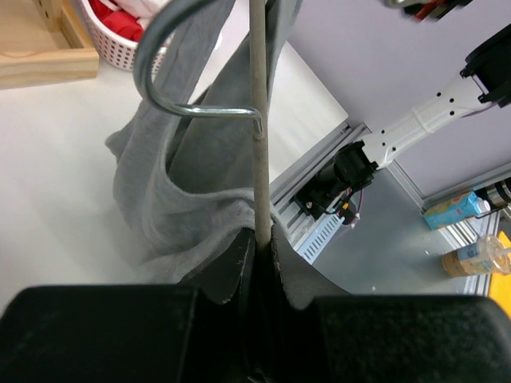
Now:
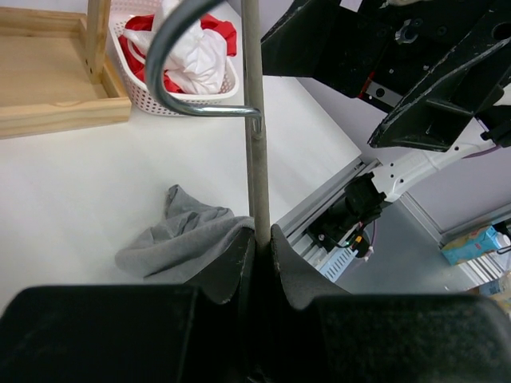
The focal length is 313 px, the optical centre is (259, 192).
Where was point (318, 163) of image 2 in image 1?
[305, 127]
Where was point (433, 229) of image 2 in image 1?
[416, 195]
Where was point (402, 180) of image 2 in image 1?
[394, 148]
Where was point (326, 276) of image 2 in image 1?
[314, 244]
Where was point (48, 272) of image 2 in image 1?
[12, 250]
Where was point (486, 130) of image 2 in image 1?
[485, 92]
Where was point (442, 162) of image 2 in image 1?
[436, 127]
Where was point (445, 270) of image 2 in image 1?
[426, 234]
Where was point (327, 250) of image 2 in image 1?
[315, 218]
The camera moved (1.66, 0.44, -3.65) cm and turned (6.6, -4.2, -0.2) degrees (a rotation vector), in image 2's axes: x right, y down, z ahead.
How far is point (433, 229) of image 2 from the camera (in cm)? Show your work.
Same point in image 1: (416, 195)
Lens distortion: small
Corrected for the turn = (416, 195) rotated by (-6.6, 4.2, 0.2) degrees = (447, 233)
Disparity in x = 447 - 433 = 14 px
Pixels from centre = 447 - 259 = 188 px
Depth = (focal length · move right - pixels from centre · move ahead) / disparity = (313 · 1.66 - 188 · (-3.65)) / 14 = (519.58 - (-686.2)) / 14 = 1205.78 / 14 = 86.1 cm
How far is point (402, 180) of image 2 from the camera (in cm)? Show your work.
Same point in image 1: (394, 148)
Lens distortion: small
Corrected for the turn = (394, 148) rotated by (-6.6, 4.2, 0.2) degrees = (421, 184)
Disparity in x = 421 - 402 = 19 px
Pixels from centre = 421 - 259 = 162 px
Depth = (focal length · move right - pixels from centre · move ahead) / disparity = (313 · 1.66 - 162 · (-3.65)) / 19 = (519.58 - (-591.3)) / 19 = 1110.88 / 19 = 58.5 cm
